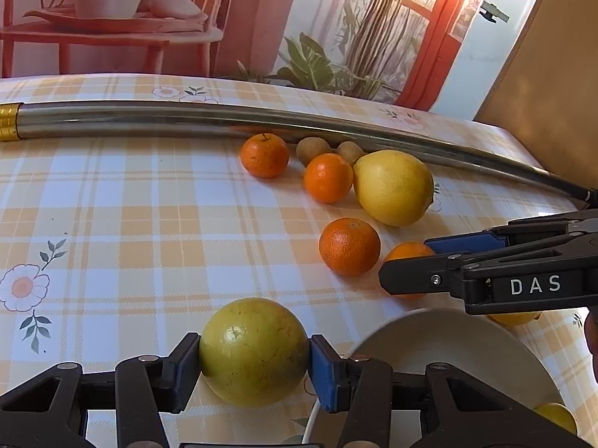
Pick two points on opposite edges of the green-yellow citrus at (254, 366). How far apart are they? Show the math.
True size ≈ 4.2 cm
Edges: (254, 297), (254, 406)
Size in pixels = 406 - 297 = 109 px
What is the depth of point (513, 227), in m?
0.183
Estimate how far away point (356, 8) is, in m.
0.554
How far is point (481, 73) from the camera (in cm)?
89.4
